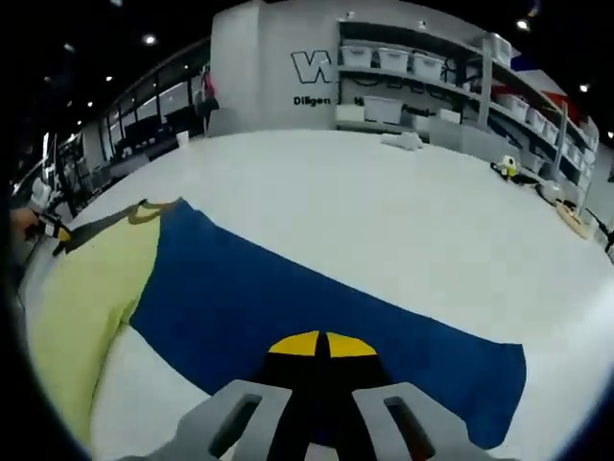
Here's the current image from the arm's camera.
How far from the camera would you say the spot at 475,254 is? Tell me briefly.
In this image, the depth of the spot at 475,254 is roughly 18.7cm.
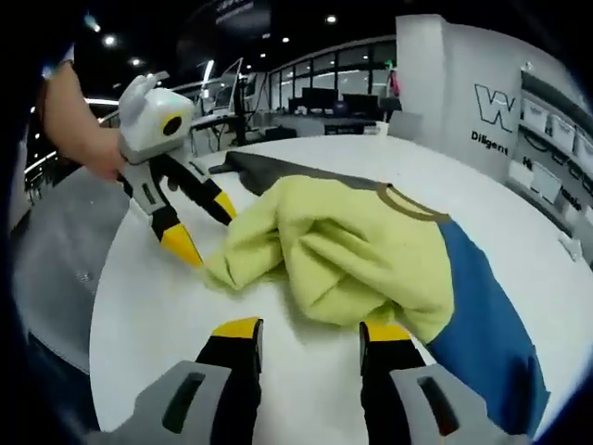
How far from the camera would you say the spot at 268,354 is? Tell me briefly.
In this image, the depth of the spot at 268,354 is roughly 11.9cm.
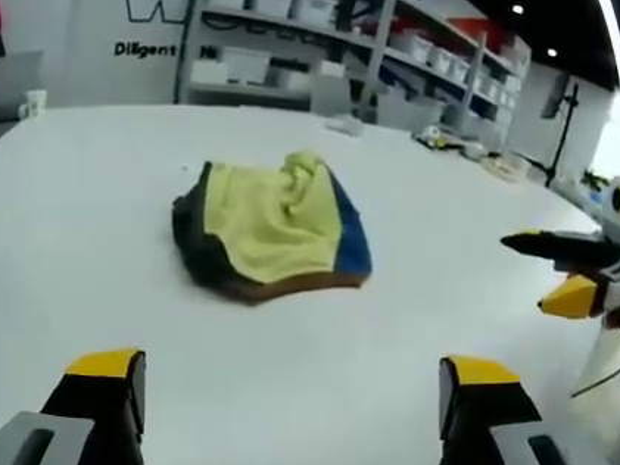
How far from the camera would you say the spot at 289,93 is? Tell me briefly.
In this image, the depth of the spot at 289,93 is roughly 222.3cm.
